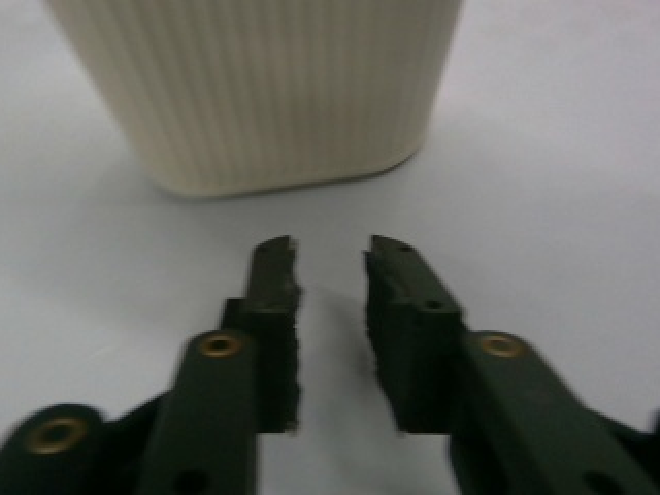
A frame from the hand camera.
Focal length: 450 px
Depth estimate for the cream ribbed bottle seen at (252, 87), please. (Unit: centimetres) 10.7 cm
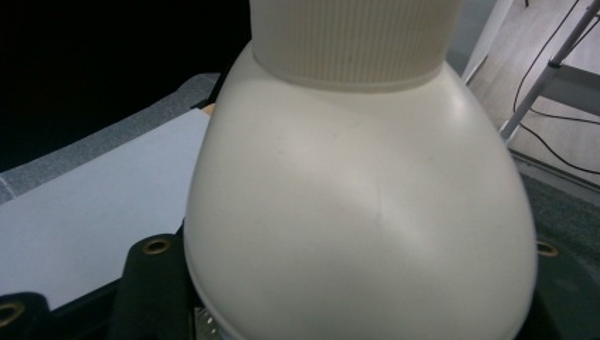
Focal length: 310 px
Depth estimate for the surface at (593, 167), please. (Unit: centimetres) 135.2 cm
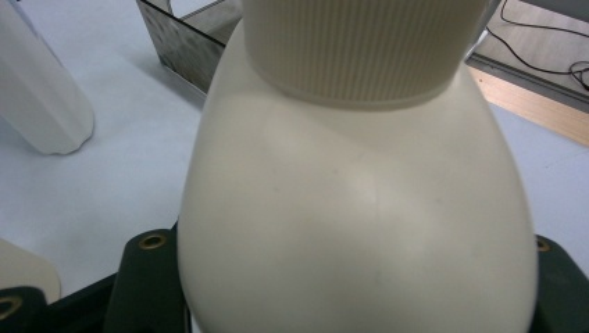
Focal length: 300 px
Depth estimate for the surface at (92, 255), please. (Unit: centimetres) 21.3 cm
